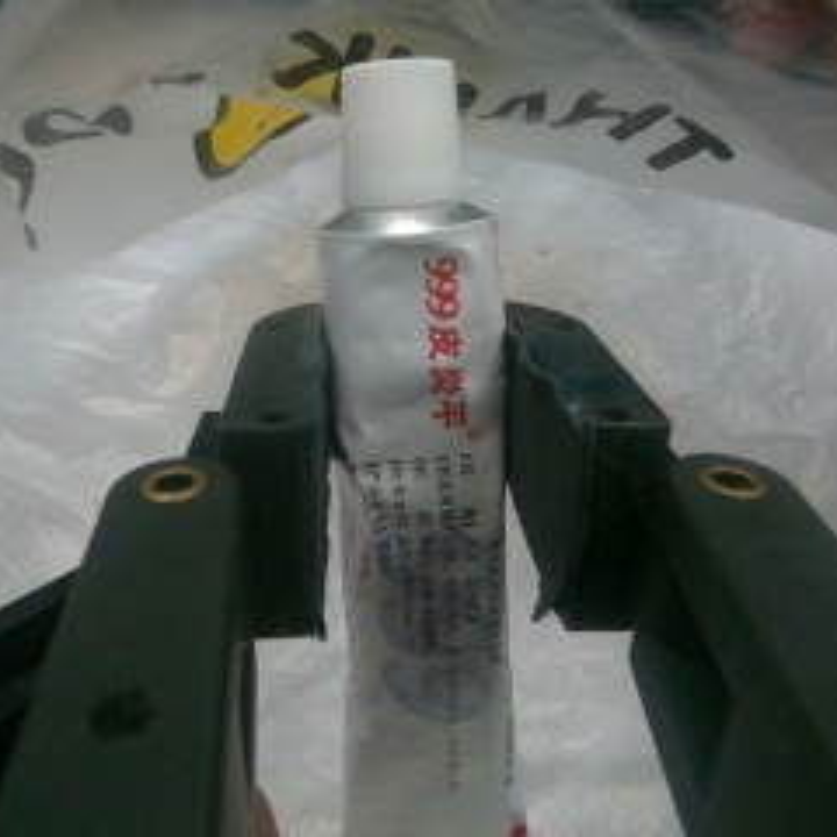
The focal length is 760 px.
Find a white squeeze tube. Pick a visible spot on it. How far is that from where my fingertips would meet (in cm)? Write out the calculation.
Where the fingertips would meet: pixel (407, 386), depth: about 10.8 cm
White squeeze tube: pixel (413, 284), depth: about 8.5 cm
Forward = object depth - fingertip depth = 8.5 - 10.8 = -2.3 cm
Right of the fingertips: about 0.0 cm
Down from the fingertips: about -1.0 cm
Total distance = sqrt(forward^2 + right^2 + down^2) = sqrt((-2.3)^2 + 0.0^2 + (-1.0)^2) = 2.5 cm
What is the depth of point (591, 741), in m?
0.200
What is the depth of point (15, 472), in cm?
25.6
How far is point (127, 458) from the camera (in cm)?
26.0
